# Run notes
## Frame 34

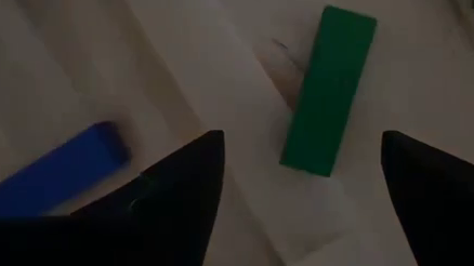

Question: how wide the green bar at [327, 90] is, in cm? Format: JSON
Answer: {"estimate_cm": 2.3}

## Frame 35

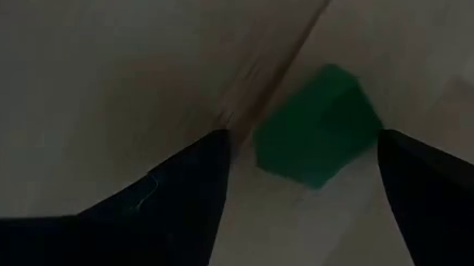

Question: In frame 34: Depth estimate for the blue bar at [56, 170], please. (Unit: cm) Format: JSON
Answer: {"estimate_cm": 17.5}

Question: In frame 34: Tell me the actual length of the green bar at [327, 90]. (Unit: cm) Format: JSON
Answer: {"estimate_cm": 7.5}

